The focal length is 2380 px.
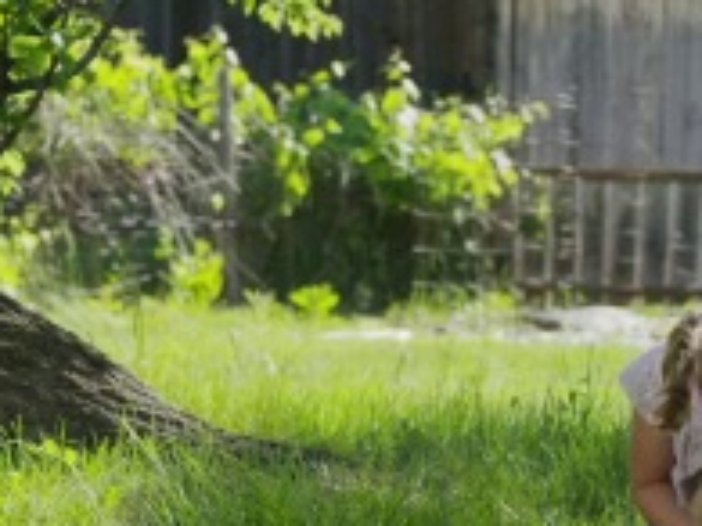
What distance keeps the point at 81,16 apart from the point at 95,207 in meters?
10.8

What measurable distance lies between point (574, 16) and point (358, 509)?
67.3 feet

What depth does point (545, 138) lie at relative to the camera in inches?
991

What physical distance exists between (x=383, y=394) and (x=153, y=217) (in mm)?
11055

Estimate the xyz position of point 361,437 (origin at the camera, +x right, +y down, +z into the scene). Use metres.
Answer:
(0.03, 0.56, 7.65)

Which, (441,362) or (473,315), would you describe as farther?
(473,315)

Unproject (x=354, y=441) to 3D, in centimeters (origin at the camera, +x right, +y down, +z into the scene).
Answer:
(1, 57, 762)

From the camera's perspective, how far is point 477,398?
8.07 m

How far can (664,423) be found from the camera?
5.42 m

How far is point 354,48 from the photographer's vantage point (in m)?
26.0

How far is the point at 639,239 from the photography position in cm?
2162

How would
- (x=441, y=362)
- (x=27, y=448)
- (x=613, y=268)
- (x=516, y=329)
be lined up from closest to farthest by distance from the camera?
(x=27, y=448) < (x=441, y=362) < (x=516, y=329) < (x=613, y=268)

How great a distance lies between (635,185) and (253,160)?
13.7 ft

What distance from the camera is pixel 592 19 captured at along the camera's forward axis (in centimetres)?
2620

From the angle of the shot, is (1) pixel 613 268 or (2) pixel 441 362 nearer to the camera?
(2) pixel 441 362

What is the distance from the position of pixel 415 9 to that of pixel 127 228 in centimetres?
691

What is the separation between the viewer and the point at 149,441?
6.63 m

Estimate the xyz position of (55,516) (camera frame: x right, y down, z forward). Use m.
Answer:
(-0.75, 0.64, 6.01)

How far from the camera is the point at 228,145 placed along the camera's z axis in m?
18.8

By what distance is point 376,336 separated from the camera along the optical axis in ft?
49.6

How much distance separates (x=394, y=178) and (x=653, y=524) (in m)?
12.5

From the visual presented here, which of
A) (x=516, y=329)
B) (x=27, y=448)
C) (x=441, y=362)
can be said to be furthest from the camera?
(x=516, y=329)

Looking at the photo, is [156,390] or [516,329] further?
[516,329]
